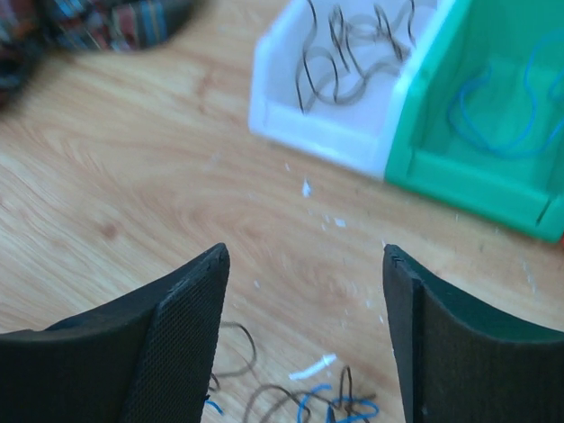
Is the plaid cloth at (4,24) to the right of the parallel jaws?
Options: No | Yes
No

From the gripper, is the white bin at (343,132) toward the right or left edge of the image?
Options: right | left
right

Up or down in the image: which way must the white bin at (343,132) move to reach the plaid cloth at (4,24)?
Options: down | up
up

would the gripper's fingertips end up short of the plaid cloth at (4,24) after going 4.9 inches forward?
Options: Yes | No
Yes

